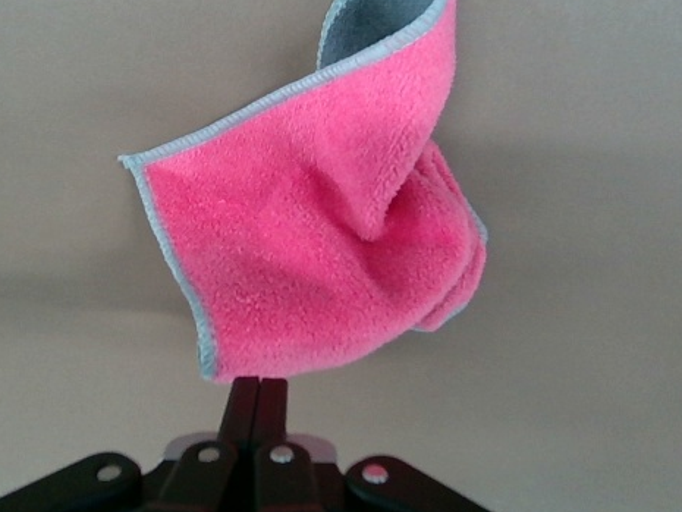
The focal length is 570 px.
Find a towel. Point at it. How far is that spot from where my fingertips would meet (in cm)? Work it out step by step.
Where the fingertips would meet: at (264, 413), depth: about 16.4 cm
Towel: at (319, 232), depth: about 22.8 cm
Ahead = object depth - fingertip depth = 22.8 - 16.4 = 6.4 cm
Right of the fingertips: about 1.8 cm
Down from the fingertips: about -4.9 cm
Total distance = sqrt(ahead^2 + right^2 + down^2) = sqrt(6.4^2 + 1.8^2 + (-4.9)^2) = 8.3 cm
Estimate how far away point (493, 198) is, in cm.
27.8
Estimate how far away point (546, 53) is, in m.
0.26
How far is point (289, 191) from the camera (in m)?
0.25
